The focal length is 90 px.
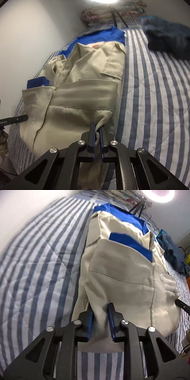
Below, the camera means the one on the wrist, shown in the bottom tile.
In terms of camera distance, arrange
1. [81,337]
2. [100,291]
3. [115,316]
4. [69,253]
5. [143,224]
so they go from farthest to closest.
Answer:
[143,224]
[69,253]
[100,291]
[115,316]
[81,337]

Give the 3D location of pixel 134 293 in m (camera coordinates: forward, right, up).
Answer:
(0.137, 0.064, -0.015)

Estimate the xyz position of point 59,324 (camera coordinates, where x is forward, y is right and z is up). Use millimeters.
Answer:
(130, -58, -65)

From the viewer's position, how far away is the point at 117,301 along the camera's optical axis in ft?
0.43

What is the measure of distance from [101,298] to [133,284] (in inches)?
2.28

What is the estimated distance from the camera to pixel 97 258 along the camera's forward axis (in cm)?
12.4

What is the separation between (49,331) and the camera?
0.208 ft

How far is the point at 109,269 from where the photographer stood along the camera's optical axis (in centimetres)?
12.5

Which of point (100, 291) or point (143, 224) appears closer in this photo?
point (100, 291)

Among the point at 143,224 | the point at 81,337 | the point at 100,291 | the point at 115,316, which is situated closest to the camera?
the point at 81,337

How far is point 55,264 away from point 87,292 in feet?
0.30

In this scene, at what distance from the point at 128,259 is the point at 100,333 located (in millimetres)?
114

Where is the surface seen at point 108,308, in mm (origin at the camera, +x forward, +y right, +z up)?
(105, 16, -29)

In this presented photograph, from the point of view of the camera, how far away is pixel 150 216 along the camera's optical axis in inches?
42.07

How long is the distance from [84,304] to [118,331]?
0.07m

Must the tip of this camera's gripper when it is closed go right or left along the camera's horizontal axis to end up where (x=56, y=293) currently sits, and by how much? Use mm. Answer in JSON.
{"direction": "left", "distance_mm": 71}

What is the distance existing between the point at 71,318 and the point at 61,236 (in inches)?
7.09

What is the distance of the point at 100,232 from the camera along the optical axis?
6.48 inches

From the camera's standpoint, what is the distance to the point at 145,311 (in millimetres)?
145

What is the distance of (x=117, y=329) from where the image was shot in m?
0.07

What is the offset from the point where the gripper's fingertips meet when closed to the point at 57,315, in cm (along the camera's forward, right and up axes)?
(0.2, -6.8, -1.7)

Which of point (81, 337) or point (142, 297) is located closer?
point (81, 337)

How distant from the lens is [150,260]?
148mm

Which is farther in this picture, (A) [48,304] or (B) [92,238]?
(B) [92,238]

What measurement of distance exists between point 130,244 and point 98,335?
0.490 feet

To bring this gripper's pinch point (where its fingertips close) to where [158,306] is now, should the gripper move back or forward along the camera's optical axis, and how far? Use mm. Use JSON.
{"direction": "forward", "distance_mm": 29}

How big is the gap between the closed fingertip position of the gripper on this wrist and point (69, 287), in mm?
62
